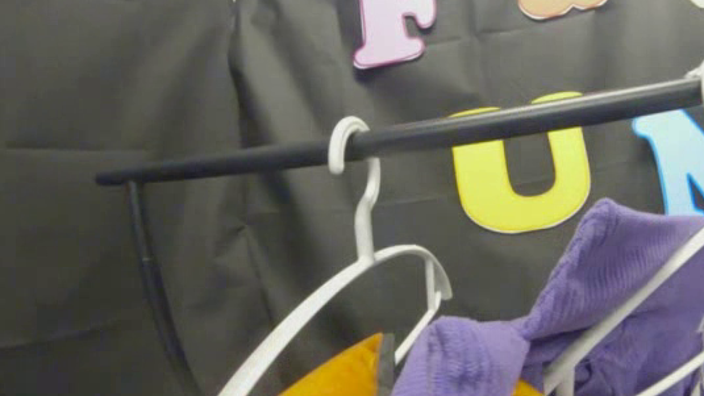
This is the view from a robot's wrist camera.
What's the depth of point 92,204 in this frame? Use meters. No need to be exact. Use a full sentence.
The camera sees point 92,204 at a depth of 0.75 metres.
Depth of point 173,291 from the viewer? Use meters. No need to be exact. Use a full sentence.
From the lens, point 173,291 is about 0.86 metres away.
what is distance between the black rail seen at 540,120 and point 173,291
Use meters. No need to be exact. Reply in plain English.
Straight-line distance, the black rail seen at 540,120 to point 173,291: 0.88 metres.
Is the black rail seen at 540,120 nearer than 0.11 metres to the camera or not?
No
How much more distant from the viewpoint is point 209,109 than point 482,174? Use meters. No need to be exact. Use a full sentence.
Measured from the camera, point 209,109 sits behind point 482,174 by 0.19 metres.
Q: distance between point 482,174 and point 170,107? Use meters. No need to be exact. Use a full sentence.
A straight line from point 482,174 to point 170,107 would be 0.77 metres long.
Is distance camera to point 86,242 smaller than 1.8 metres?
Yes
distance from camera to point 534,140? Use meters. No need to be exact. Use a full sentence.
The depth of point 534,140 is 0.84 metres.
